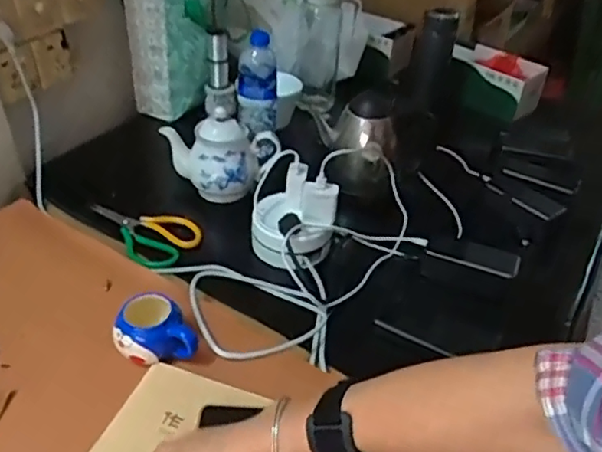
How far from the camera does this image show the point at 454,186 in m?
1.16

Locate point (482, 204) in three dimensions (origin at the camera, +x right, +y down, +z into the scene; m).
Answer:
(0.330, -0.040, 1.116)

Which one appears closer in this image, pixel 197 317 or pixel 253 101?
pixel 197 317

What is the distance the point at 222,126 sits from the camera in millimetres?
1047

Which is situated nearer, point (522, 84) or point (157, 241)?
point (157, 241)

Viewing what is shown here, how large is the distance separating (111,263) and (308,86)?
2.776ft

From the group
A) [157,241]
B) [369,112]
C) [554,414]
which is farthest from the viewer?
[369,112]

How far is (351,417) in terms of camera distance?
0.43m

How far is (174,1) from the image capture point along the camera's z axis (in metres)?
1.25

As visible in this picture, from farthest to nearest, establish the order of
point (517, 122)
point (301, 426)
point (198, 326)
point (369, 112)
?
point (517, 122)
point (369, 112)
point (198, 326)
point (301, 426)

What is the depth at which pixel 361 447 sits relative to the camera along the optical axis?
43.5cm

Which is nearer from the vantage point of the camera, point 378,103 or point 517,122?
point 378,103

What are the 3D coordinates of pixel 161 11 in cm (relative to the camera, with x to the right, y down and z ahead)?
(-28.5, -43.7, 125.1)

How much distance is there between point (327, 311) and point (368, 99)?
1.405 feet

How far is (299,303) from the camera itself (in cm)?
86.9

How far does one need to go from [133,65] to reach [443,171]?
68.3 cm

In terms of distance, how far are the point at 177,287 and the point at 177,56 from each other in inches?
25.82

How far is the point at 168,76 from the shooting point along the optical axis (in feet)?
4.31

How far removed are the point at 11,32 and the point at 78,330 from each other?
0.54 m

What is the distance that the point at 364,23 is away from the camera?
1.63 metres

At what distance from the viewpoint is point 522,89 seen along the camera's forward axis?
140.6 centimetres

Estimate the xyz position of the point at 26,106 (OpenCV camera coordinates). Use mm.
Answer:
(-474, -207, 1057)

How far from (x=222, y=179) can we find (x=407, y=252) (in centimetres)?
33.2
